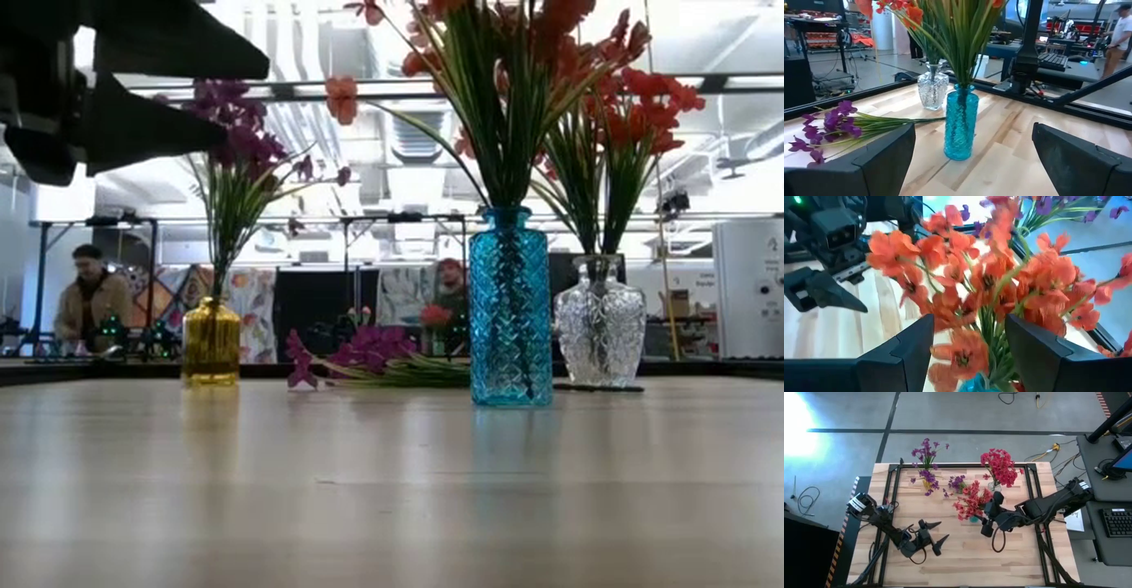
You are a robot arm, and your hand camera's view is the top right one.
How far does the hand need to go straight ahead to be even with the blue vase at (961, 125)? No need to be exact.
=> Still 17 centimeters.
